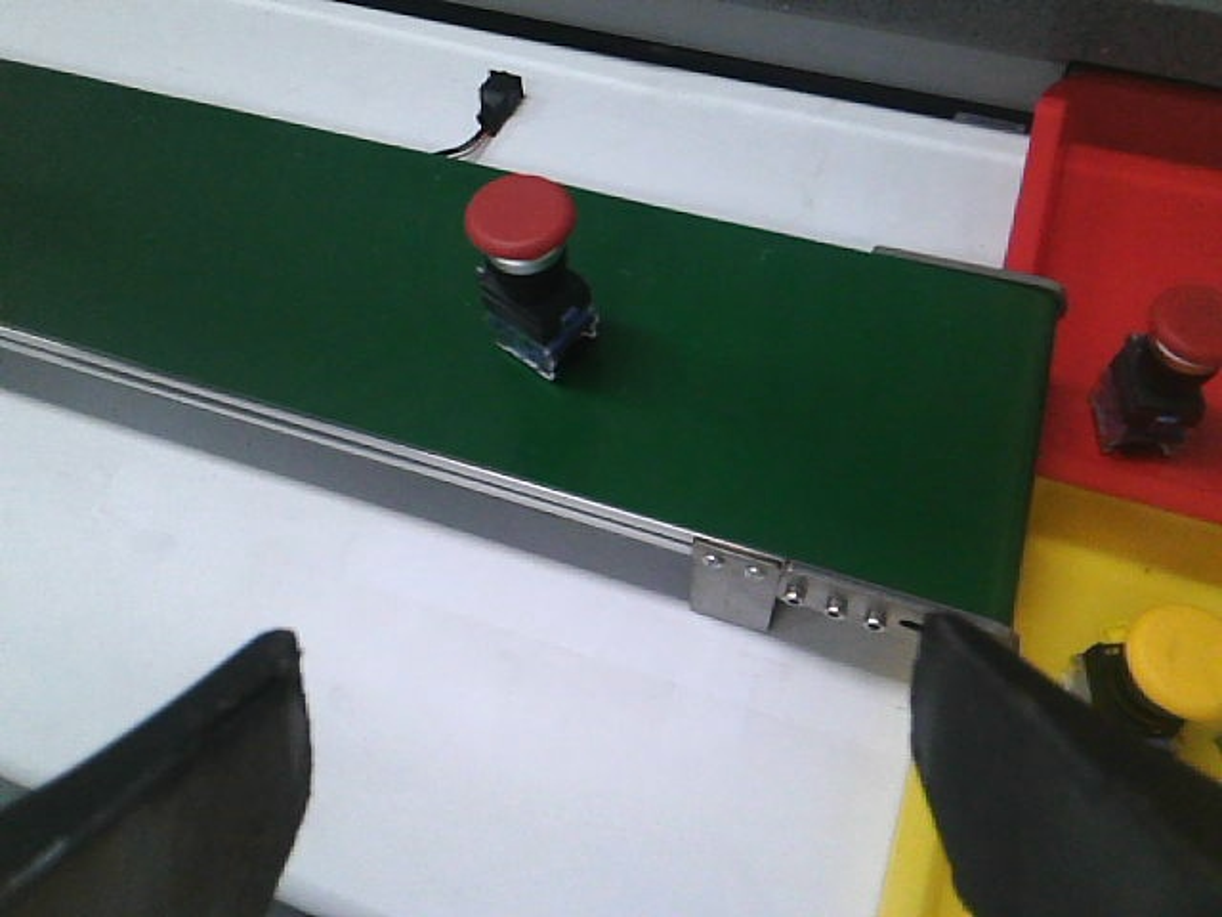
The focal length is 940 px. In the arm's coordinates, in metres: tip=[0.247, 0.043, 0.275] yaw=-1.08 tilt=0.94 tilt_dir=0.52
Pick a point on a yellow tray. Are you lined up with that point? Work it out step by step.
Yellow tray: pixel (1062, 574)
Spot straight below the gripper: below the picture
Error right in the picture ≈ 0.169 m
Error up in the picture ≈ 0.126 m
Picture right, in the arm's axes = (cos(yaw), sin(yaw)) = (cos(-1.08), sin(-1.08)) = (0.471, -0.882)
Picture up, in the arm's axes = (-sin(yaw), cos(yaw)) = (0.882, 0.471)
Move = error right × picture right + error up × picture up = 0.169 × (0.471, -0.882) + 0.126 × (0.882, 0.471) = (0.191, -0.090) m
Target = tip + move = (0.247, 0.043) + (0.191, -0.090) = (0.438, -0.047) m
Length of the move = √(0.191² + (-0.090)²) = 0.211 m
Lined up (within 0.02 m)? 0.211 ≥ 0.02, so no
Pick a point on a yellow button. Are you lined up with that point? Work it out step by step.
Yellow button: pixel (1150, 677)
Spot straight below the gripper: below the picture
Error right in the picture ≈ 0.156 m
Error up in the picture ≈ 0.060 m
Picture right, in the arm's axes = (cos(yaw), sin(yaw)) = (cos(-1.08), sin(-1.08)) = (0.471, -0.882)
Picture up, in the arm's axes = (-sin(yaw), cos(yaw)) = (0.882, 0.471)
Move = error right × picture right + error up × picture up = 0.156 × (0.471, -0.882) + 0.060 × (0.882, 0.471) = (0.126, -0.109) m
Target = tip + move = (0.247, 0.043) + (0.126, -0.109) = (0.373, -0.066) m
Length of the move = √(0.126² + (-0.109)²) = 0.167 m
Lined up (within 0.02 m)? 0.167 ≥ 0.02, so no
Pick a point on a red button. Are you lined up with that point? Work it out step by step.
Red button: pixel (1158, 369)
Spot straight below the gripper: below the picture
Error right in the picture ≈ 0.203 m
Error up in the picture ≈ 0.184 m
Picture right, in the arm's axes = (cos(yaw), sin(yaw)) = (cos(-1.08), sin(-1.08)) = (0.471, -0.882)
Picture up, in the arm's axes = (-sin(yaw), cos(yaw)) = (0.882, 0.471)
Move = error right × picture right + error up × picture up = 0.203 × (0.471, -0.882) + 0.184 × (0.882, 0.471) = (0.258, -0.092) m
Target = tip + move = (0.247, 0.043) + (0.258, -0.092) = (0.505, -0.049) m
Length of the move = √(0.258² + (-0.092)²) = 0.274 m
Lined up (within 0.02 m)? 0.274 ≥ 0.02, so no
